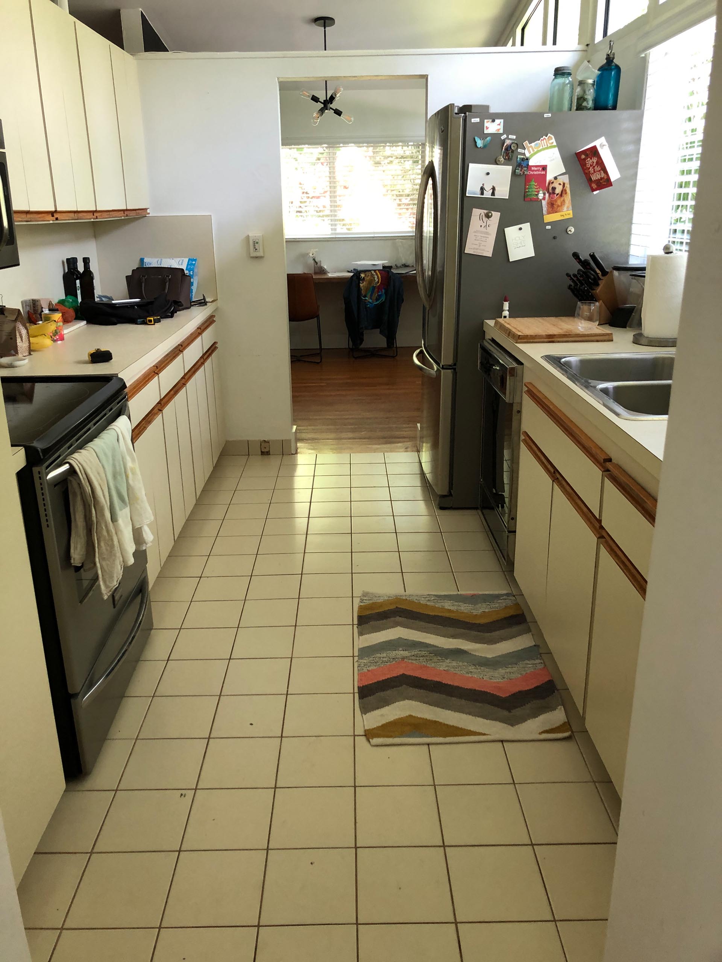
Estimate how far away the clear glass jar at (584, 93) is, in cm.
305.7
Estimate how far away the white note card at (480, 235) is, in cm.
310.7
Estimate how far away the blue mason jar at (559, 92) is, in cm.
315.2
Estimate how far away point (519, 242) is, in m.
3.12
